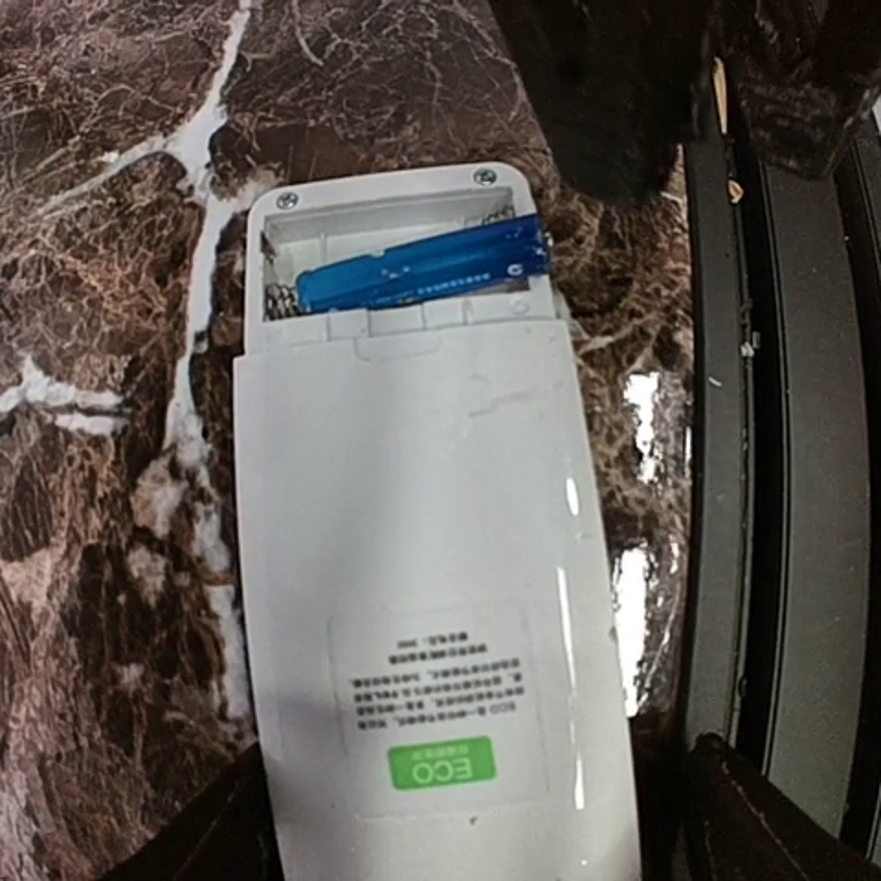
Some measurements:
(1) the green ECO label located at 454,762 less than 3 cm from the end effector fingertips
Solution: yes
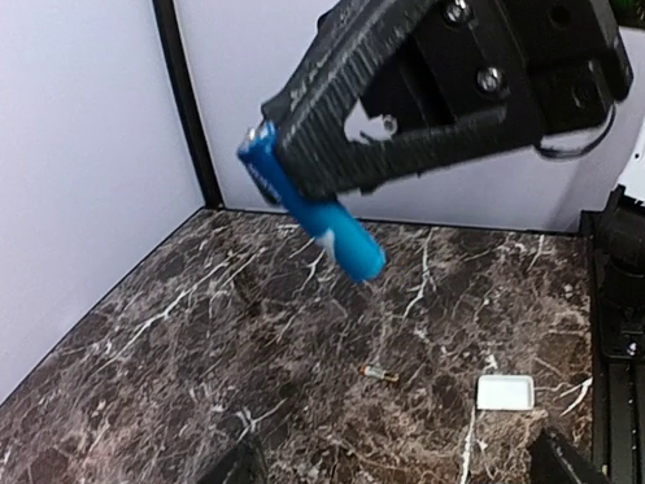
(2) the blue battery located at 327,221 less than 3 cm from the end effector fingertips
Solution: no
